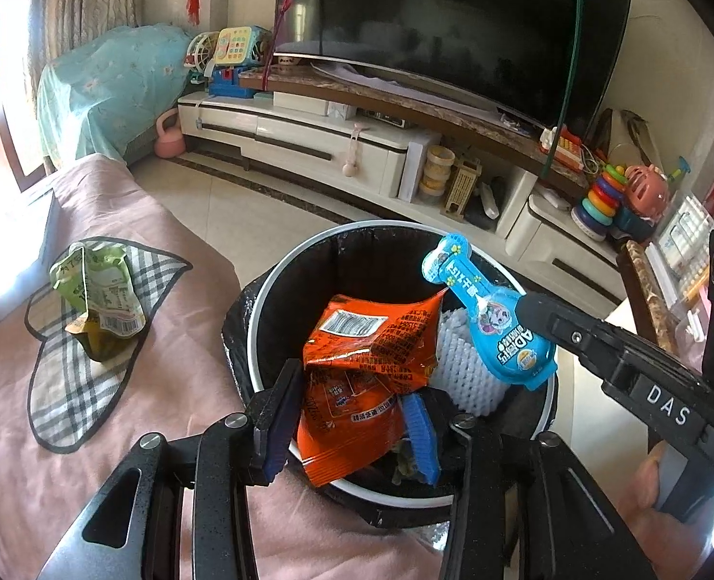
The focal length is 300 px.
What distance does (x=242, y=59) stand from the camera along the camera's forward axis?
0.90m

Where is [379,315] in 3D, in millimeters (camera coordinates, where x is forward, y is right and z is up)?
(108, 8, -9)

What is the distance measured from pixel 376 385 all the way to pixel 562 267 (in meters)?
0.94

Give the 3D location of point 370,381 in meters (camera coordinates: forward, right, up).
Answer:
(0.099, 0.005, -0.032)

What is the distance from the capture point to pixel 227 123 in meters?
1.02

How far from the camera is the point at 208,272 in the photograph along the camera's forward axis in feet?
0.73

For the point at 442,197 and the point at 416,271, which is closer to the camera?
the point at 416,271

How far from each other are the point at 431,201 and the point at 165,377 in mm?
956

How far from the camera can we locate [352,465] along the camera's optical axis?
97 millimetres

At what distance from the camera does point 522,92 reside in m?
0.68

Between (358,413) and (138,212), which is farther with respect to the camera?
(138,212)

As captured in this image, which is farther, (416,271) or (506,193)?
(506,193)

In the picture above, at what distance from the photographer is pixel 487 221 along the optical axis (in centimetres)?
93.7

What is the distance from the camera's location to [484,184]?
1023 millimetres

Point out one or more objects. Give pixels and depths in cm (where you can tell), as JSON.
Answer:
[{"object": "long white TV cabinet", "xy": [314, 143], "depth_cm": 93.5}, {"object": "crinkled orange snack bag", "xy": [362, 355], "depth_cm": 9.4}, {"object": "green pouch", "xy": [97, 292], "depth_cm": 15.0}, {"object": "black waste bin", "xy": [265, 321], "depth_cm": 17.1}, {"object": "white foam net", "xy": [462, 369]}]

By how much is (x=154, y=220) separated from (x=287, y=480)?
0.26 meters

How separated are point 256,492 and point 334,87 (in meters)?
1.00

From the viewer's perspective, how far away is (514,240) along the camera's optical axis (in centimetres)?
84.6
